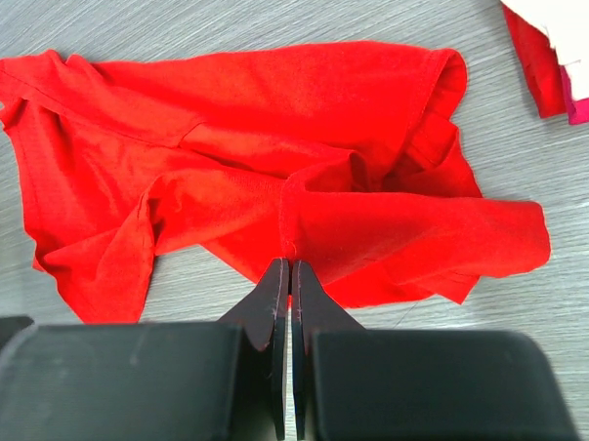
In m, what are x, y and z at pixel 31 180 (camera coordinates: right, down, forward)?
(-0.325, -0.050, 0.471)

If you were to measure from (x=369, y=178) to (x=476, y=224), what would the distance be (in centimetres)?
8.6

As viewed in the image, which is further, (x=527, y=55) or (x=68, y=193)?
(x=68, y=193)

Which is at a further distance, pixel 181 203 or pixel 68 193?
pixel 68 193

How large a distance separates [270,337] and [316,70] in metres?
0.250

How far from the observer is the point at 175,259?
373 millimetres

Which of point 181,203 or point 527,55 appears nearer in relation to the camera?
point 527,55

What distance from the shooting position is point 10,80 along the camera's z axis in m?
0.461

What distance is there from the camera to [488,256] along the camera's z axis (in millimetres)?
194

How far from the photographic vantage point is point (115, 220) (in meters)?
0.395

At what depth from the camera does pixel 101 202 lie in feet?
1.330

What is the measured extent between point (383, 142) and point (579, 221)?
12.8 cm

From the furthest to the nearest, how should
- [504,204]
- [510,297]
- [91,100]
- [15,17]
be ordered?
1. [15,17]
2. [91,100]
3. [510,297]
4. [504,204]

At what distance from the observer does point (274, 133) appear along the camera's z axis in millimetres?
301

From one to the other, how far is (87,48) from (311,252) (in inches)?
16.25

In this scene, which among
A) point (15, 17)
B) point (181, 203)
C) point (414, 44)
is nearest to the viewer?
point (414, 44)

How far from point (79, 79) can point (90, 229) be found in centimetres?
15.9

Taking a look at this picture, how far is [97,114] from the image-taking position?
1.293 feet

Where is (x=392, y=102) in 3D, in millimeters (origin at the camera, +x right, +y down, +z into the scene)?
(66, -80, 258)

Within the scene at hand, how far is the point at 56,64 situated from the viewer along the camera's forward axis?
0.421 metres

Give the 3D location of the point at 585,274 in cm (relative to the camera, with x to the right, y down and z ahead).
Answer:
(17.3, 3.2, 22.3)

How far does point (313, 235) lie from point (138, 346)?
0.431 feet

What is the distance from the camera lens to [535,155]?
233 mm
